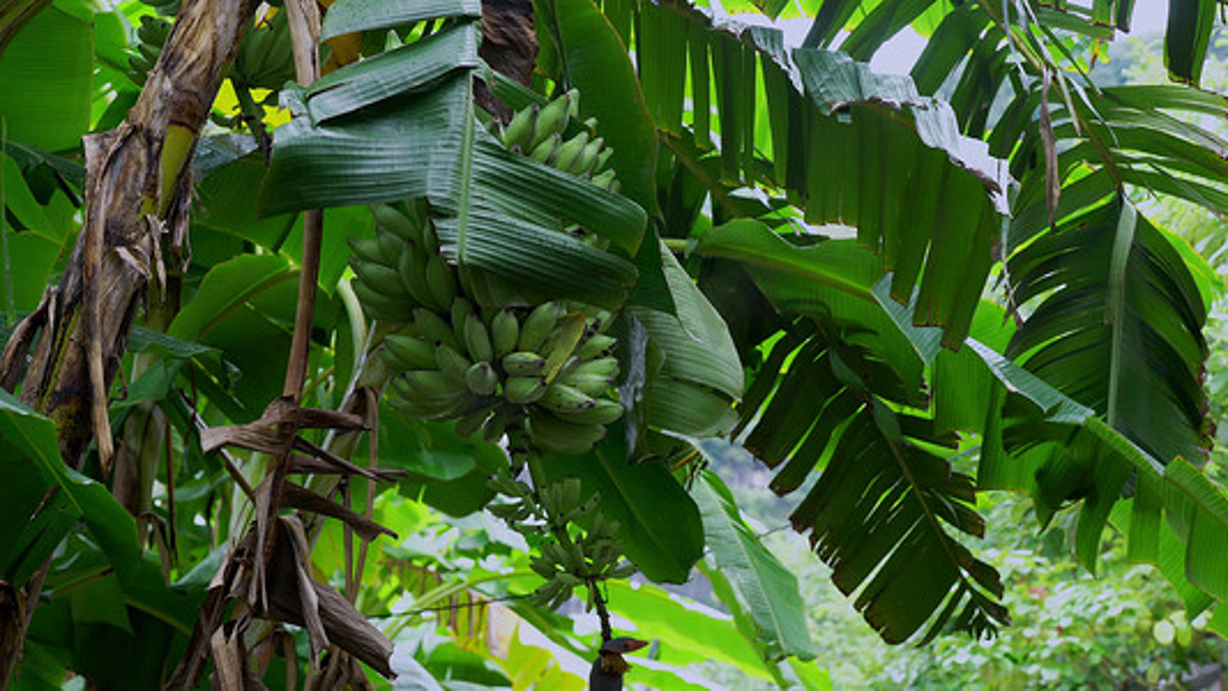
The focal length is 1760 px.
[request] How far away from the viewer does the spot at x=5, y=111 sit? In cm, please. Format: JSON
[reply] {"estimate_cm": 375.8}
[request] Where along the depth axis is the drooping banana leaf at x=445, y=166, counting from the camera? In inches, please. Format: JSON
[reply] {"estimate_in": 94.4}
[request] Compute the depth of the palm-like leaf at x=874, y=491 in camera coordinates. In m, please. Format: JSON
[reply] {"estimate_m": 4.176}
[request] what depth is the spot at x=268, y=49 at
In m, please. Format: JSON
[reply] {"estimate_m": 3.206}
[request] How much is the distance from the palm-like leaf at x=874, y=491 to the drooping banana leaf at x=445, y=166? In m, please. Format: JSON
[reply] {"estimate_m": 2.057}
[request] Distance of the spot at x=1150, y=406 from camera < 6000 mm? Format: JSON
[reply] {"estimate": true}
